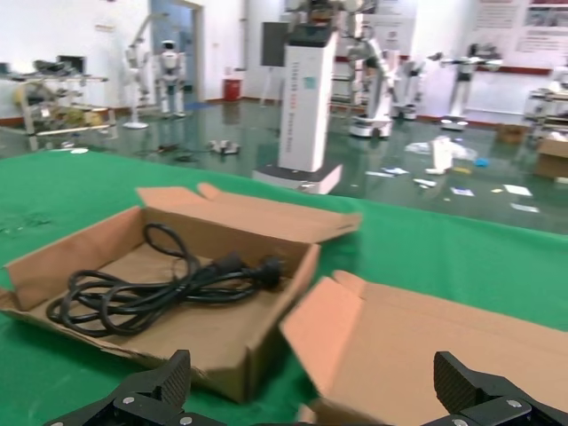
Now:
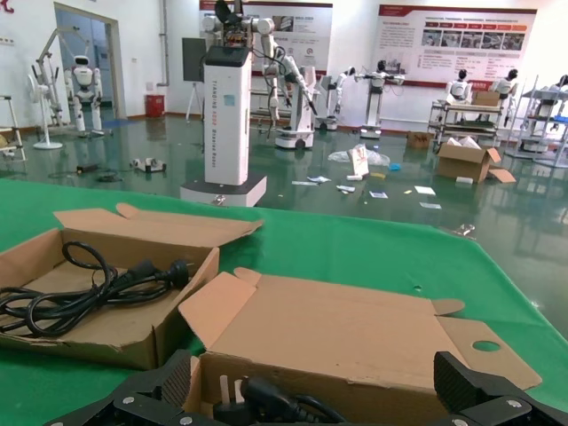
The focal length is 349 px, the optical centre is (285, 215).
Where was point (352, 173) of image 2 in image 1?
[432, 166]
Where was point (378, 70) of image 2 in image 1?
[469, 55]
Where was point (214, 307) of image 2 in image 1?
[322, 328]
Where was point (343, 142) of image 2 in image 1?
[421, 133]
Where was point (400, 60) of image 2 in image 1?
[496, 44]
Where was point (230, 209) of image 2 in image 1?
[319, 197]
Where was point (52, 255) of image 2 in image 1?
[132, 235]
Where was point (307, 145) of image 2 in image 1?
[383, 134]
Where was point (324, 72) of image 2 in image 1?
[406, 57]
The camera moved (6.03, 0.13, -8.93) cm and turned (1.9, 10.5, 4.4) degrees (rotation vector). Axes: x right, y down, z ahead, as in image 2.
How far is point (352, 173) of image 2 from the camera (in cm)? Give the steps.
In image 1: (432, 166)
Lens distortion: small
Without the rotation = (432, 166) rotated by (-1.9, -10.5, -4.4) degrees = (358, 172)
Shift in x = 358 - 352 = 6 px, too small to triangulate
Depth ≈ 435.6 cm
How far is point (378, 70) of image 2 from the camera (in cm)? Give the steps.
In image 1: (469, 55)
Lens distortion: small
Without the rotation = (469, 55) rotated by (-1.9, -10.5, -4.4) degrees = (381, 69)
Shift in x = 381 - 378 = 3 px, too small to triangulate
Depth ≈ 626.1 cm
